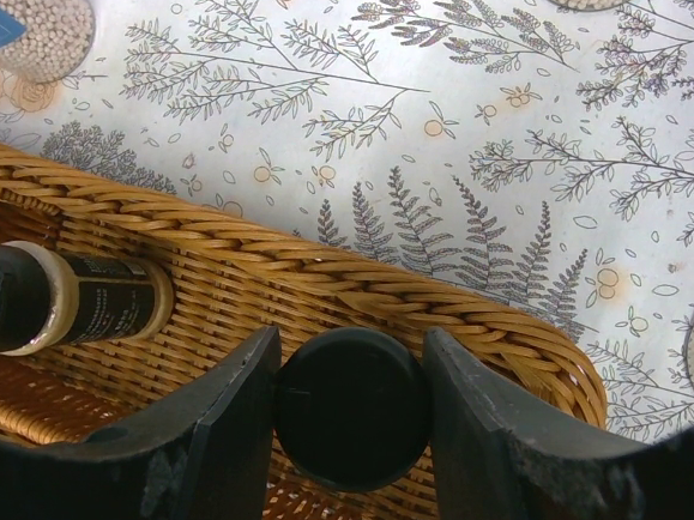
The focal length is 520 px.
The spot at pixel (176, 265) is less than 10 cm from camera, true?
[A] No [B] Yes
A
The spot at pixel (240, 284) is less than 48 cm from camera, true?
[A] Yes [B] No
A
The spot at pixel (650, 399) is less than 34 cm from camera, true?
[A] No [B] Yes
B
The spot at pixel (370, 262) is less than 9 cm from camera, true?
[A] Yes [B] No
B
